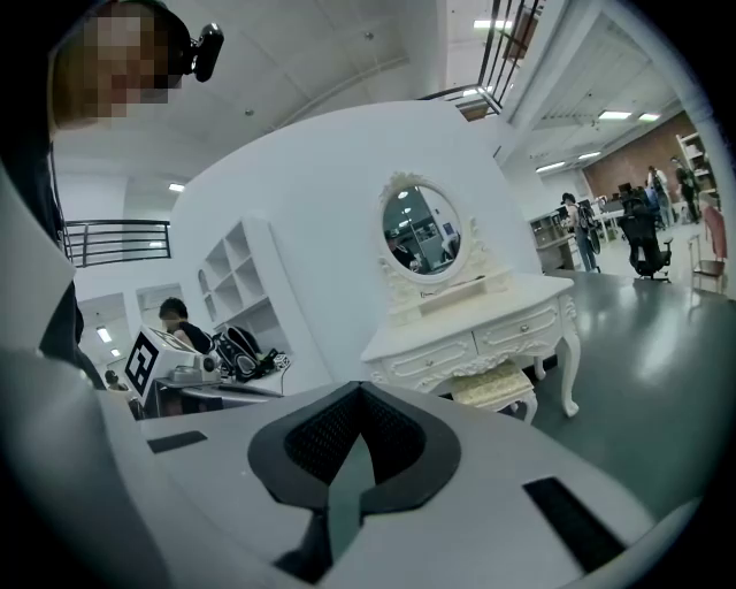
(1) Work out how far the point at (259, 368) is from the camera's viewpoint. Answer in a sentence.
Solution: The depth is 101.4 cm.
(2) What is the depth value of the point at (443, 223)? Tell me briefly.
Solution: Approximately 94.7 cm.
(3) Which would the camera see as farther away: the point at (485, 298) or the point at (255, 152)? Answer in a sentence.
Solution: I think the point at (255, 152).
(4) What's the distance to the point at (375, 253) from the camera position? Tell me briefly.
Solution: About 106.8 cm.
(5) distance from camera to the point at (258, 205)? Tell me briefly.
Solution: Estimated at 127.5 cm.
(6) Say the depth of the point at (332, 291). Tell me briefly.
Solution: Depth: 119.1 cm.
